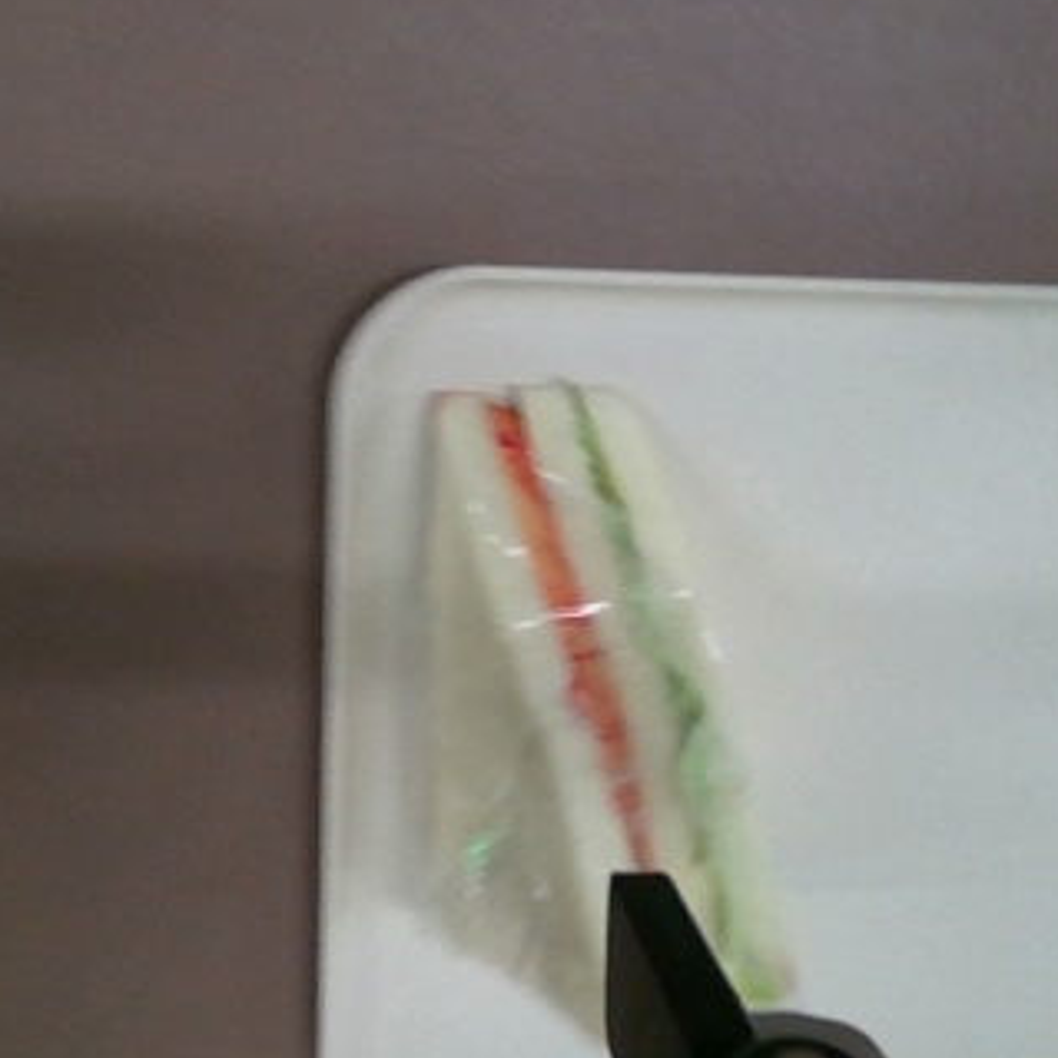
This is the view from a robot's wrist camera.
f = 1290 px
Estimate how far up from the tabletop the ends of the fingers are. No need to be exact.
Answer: 17 centimetres.
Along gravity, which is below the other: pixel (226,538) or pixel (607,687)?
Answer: Pixel (226,538).
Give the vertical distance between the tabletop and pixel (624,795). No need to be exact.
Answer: 4 centimetres.
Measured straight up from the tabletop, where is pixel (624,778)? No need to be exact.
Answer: 4 centimetres.
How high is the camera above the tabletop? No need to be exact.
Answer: 32 centimetres.
